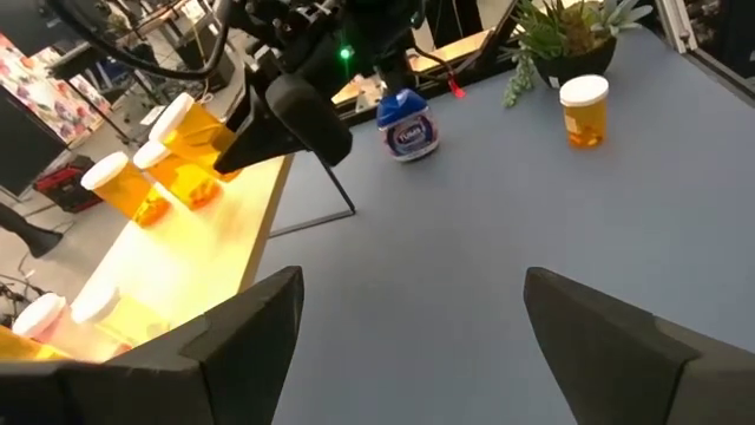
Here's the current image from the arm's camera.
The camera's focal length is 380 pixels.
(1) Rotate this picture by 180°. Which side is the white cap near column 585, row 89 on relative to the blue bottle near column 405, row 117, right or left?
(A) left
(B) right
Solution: (A) left
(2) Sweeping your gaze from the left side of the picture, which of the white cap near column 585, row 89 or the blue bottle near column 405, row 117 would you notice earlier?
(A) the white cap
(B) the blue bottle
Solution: (B) the blue bottle
